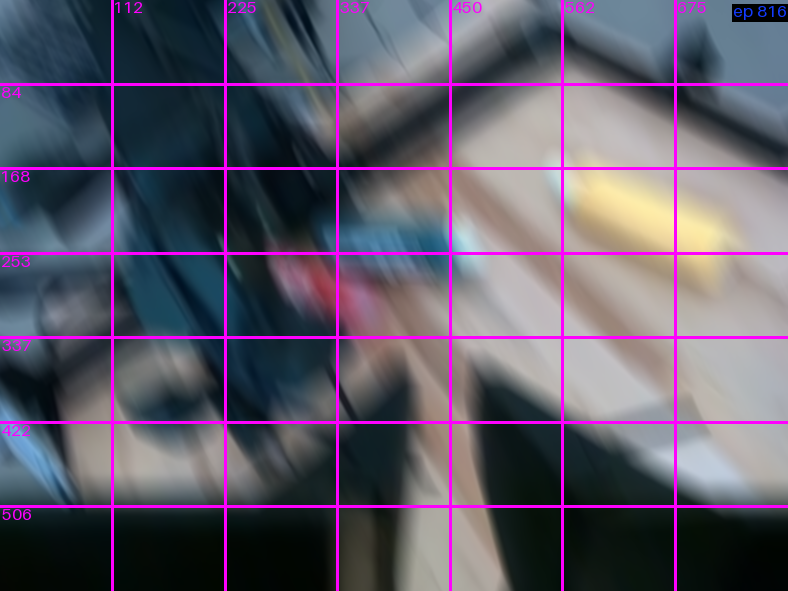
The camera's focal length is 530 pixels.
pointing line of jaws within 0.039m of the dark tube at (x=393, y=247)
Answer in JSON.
{"estimate": false}
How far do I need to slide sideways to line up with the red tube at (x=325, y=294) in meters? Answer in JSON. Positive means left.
{"left_m": 0.077}
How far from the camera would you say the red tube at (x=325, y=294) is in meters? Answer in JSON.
{"estimate_m": 0.511}
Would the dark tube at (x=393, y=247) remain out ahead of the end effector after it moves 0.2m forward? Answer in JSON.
{"estimate": true}
